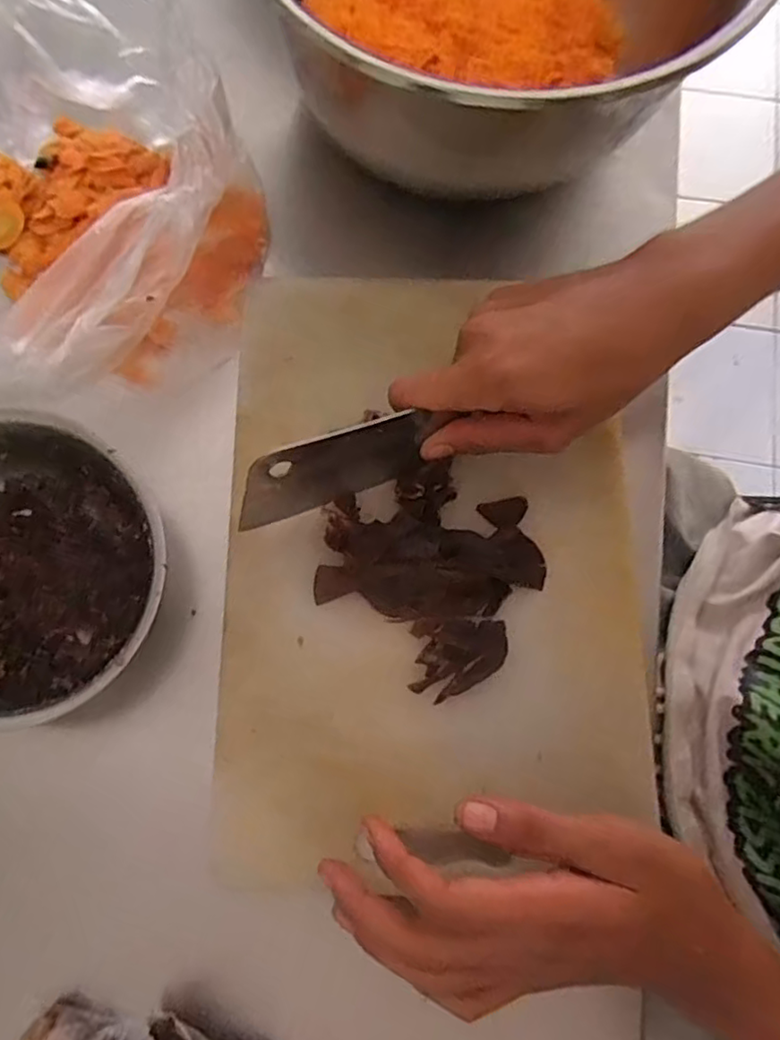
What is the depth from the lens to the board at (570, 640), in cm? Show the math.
Opposite edges: (308, 280), (308, 888)
Actual size across the view ≈ 34.5 cm
Apparent size = 888 − 280 = 608 px
Focal length ≈ 630 px
Depth = focal length × actual size / apparent size = 630 × 34.5 / 608 = 35.7 cm
